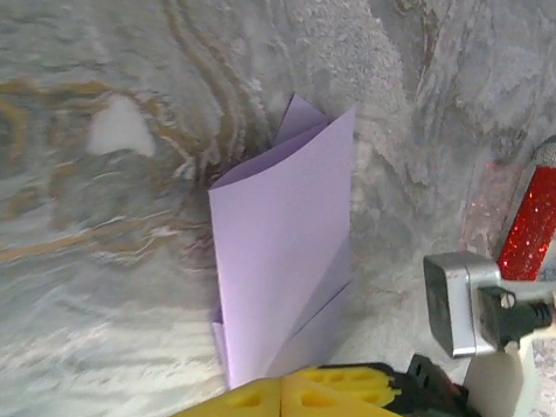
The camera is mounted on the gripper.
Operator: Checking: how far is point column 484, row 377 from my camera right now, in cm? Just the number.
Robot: 20.1
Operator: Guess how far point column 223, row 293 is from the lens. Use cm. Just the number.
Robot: 17.6
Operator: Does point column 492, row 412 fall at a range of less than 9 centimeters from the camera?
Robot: Nope
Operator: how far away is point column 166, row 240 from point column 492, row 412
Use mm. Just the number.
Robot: 155
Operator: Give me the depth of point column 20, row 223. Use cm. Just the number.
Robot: 11.9
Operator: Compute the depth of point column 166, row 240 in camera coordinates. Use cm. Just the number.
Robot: 15.7
